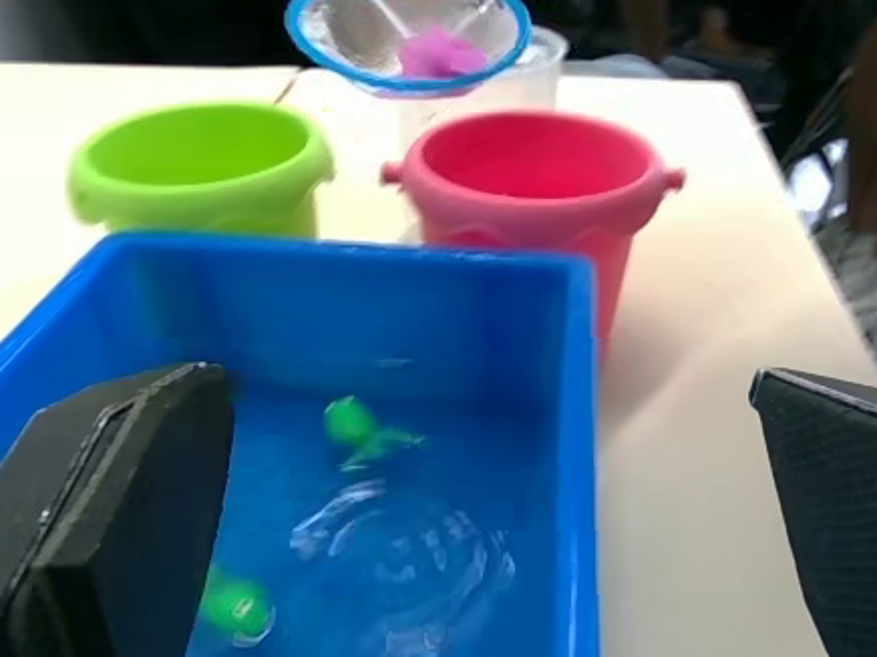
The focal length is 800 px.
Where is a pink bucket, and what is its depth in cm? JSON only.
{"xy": [528, 181], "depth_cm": 37.1}
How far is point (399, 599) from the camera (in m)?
0.256
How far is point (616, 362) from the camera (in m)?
0.375
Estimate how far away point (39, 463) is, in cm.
6.5
